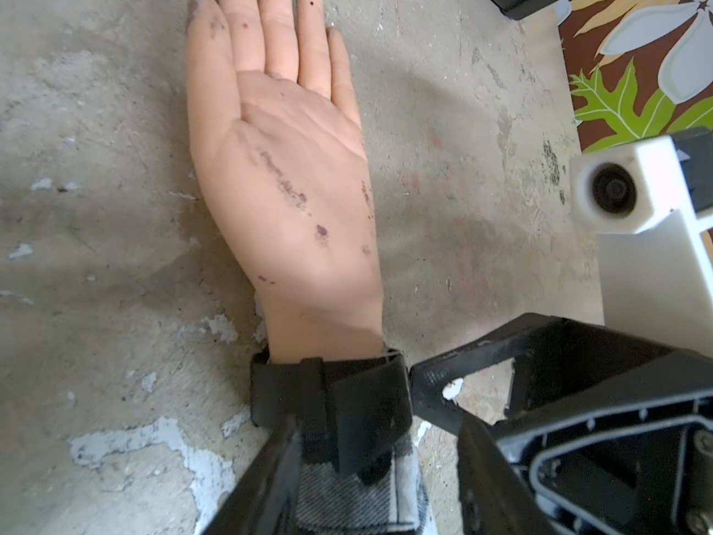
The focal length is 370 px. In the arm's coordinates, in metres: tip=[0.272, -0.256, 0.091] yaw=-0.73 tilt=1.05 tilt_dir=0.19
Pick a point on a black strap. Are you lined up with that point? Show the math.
Black strap: at (349, 398)
Where the gripper would land if lowered straight down: (288, 417)
Offset right in the image ≈ 0.008 m
Offset up in the image ≈ 0.006 m
Image right, in the arm's axes = (cos(yaw), sin(yaw)) = (cos(-0.73), sin(-0.73)) = (0.745, -0.667)
Image up, in the arm's axes = (-sin(yaw), cos(yaw)) = (0.667, 0.745)
Move = offset right × image right + offset up × image up = 0.008 × (0.745, -0.667) + 0.006 × (0.667, 0.745) = (0.010, -0.001) m
Goal = tip + move = (0.272, -0.256) + (0.010, -0.001) = (0.282, -0.257) m
Distance to move = √(0.010² + (-0.001)²) = 0.010 m
Lined up (within 0.02 m)? 0.010 < 0.02, so yes
